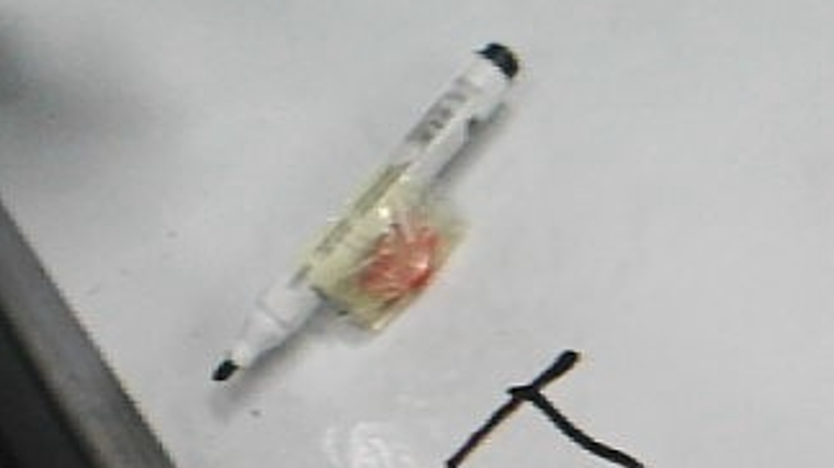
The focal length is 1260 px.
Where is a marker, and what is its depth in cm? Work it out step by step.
Pixel: (472, 99)
Endpoints: (223, 379), (513, 52)
Span in the image = sqrt((513 - 223)^2 + (379 - 52)^2) = 437 px
Physical span ≈ 13.6 cm
Distance from the camera = focal length * physical span / span in the image = 1260 * 13.6 / 437 = 39.2 cm
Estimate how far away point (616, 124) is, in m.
0.384
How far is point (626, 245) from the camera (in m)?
0.366
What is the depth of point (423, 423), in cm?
36.7
